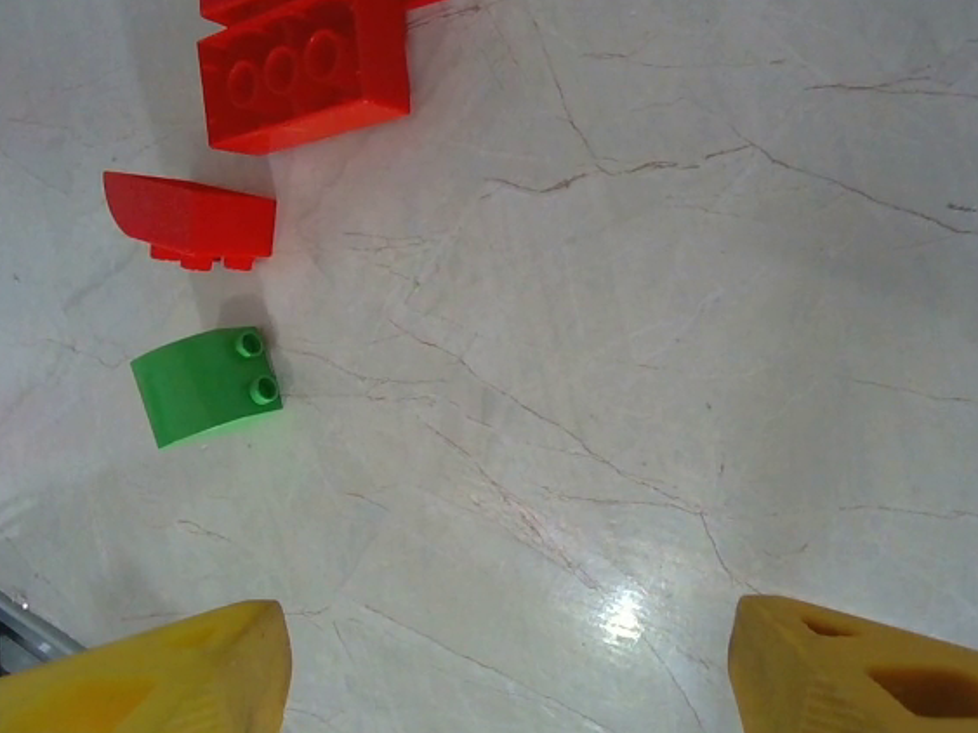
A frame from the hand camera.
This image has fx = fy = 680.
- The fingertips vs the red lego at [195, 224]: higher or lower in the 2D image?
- lower
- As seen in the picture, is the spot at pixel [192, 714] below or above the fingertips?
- below
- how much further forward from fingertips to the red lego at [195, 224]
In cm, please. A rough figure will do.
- 13 centimetres
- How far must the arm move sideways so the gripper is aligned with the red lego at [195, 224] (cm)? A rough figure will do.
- 9 centimetres to the left
